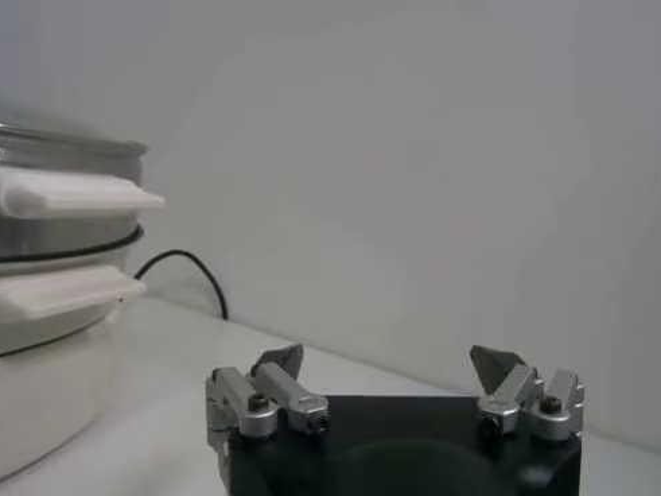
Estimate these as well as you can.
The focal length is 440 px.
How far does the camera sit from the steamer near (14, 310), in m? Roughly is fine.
0.24

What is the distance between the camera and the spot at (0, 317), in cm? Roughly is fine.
24

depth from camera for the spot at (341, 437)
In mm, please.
140

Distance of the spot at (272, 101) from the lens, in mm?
572

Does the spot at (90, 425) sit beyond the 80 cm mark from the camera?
no

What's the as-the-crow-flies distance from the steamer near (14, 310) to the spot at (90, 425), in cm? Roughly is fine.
17

